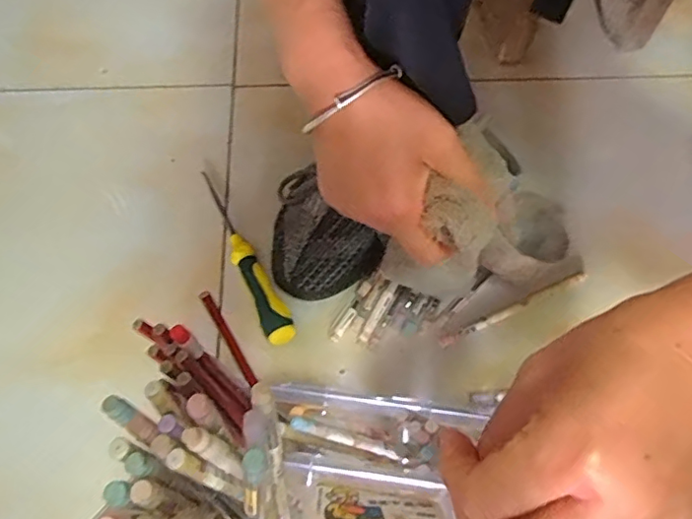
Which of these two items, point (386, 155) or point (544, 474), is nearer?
point (544, 474)

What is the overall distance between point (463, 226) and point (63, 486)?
36.9 centimetres

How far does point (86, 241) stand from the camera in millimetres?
531

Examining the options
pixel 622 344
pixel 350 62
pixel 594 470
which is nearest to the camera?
pixel 594 470

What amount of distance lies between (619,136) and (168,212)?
1.622ft

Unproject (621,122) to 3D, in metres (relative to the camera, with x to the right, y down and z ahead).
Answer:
(0.314, -0.157, 0.647)

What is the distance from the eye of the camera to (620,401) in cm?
18.7

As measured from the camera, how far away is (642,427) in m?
0.182

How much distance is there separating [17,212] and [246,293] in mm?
246

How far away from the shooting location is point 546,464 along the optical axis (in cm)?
18.4

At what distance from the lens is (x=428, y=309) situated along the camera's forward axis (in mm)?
508

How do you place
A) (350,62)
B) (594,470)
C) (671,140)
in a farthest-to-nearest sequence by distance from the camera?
(671,140)
(350,62)
(594,470)

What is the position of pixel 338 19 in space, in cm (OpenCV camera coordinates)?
(-0.4, -12.7, 29.5)

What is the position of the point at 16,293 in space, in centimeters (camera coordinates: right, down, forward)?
(-29.9, 3.1, 50.3)

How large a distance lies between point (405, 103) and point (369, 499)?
21.1 cm

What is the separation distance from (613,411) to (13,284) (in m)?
0.509

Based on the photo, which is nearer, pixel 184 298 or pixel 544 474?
pixel 544 474

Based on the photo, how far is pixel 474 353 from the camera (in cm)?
49.2

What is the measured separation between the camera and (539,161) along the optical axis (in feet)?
1.976

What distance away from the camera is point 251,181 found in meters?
0.568

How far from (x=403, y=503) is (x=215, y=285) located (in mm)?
292

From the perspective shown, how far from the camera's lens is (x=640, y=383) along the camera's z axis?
19.1 centimetres

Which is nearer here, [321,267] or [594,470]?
[594,470]
